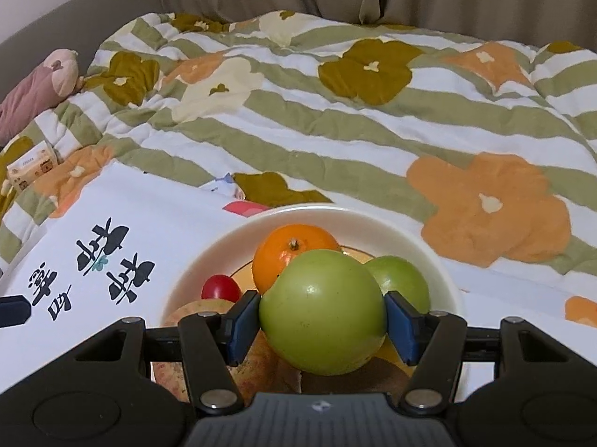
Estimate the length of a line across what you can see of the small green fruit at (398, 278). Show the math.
Actual span ≈ 4.3 cm
Edges: (366, 262), (429, 294)
Span in the image = √((429 − 366)² + (294 − 262)²) = 71 px
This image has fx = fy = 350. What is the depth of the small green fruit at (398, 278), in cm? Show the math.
Depth = focal length × actual span ÷ span in the image = 350 × 4.3 ÷ 71 = 21.2 cm
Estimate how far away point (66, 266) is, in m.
0.30
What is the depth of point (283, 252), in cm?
21.5
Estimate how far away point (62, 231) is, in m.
0.34
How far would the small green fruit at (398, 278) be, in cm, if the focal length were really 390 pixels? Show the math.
Depth = focal length × actual span ÷ span in the image = 390 × 4.3 ÷ 71 = 23.6 cm
